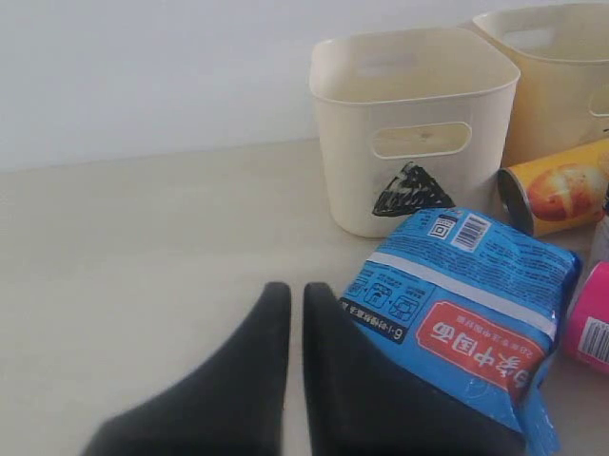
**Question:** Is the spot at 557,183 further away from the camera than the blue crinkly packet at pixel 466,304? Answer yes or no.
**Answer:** Yes.

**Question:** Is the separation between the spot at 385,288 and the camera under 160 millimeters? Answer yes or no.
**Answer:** No.

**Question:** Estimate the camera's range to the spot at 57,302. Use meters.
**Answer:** Approx. 0.429 meters.

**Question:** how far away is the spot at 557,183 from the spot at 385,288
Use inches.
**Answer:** Approx. 7.4 inches.

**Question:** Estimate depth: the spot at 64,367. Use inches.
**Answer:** Approx. 14.2 inches.

